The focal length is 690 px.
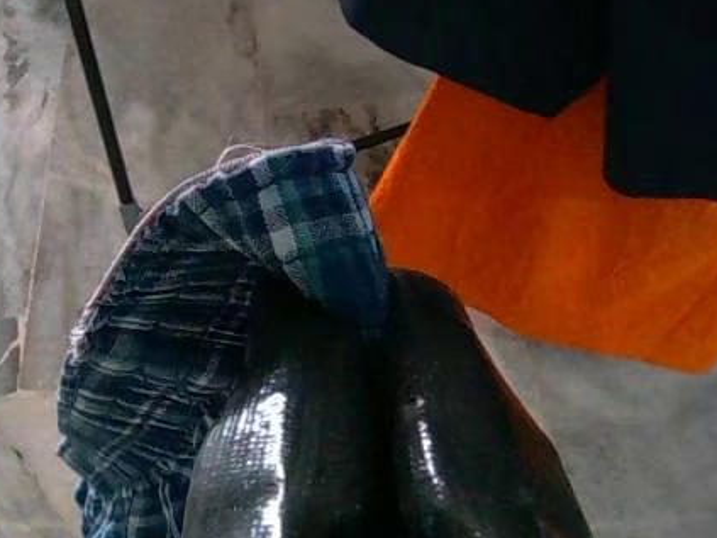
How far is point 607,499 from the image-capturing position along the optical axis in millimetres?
819

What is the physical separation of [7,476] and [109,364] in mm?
683

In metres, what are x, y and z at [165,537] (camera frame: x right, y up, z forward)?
(-0.036, -0.050, 0.125)

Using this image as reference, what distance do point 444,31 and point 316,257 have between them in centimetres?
40.8

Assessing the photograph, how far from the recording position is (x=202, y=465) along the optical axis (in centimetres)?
6.3

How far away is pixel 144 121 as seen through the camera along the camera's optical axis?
960mm

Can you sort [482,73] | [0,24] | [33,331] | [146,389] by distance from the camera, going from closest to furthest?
[146,389], [482,73], [33,331], [0,24]

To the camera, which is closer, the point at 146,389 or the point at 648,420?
the point at 146,389

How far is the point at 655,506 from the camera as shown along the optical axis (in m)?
0.830

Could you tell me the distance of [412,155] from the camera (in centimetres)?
63.3

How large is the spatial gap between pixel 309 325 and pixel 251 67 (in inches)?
41.65

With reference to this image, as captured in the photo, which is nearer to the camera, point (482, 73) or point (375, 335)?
point (375, 335)

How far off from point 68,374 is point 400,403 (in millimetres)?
75

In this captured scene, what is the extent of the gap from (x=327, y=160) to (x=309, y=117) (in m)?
0.988

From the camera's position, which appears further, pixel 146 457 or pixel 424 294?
pixel 146 457

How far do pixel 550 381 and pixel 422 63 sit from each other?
1.754 ft

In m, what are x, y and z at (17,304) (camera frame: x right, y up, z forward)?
(-0.405, -0.042, 0.779)

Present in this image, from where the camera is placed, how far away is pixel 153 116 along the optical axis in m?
0.969

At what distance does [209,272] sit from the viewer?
3.73 inches

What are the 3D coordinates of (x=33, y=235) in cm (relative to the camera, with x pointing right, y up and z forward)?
(-41.2, 4.3, 82.9)

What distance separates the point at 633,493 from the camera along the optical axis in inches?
32.74

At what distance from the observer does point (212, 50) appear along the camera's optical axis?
1.067 metres

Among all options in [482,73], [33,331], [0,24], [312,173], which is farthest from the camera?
[0,24]
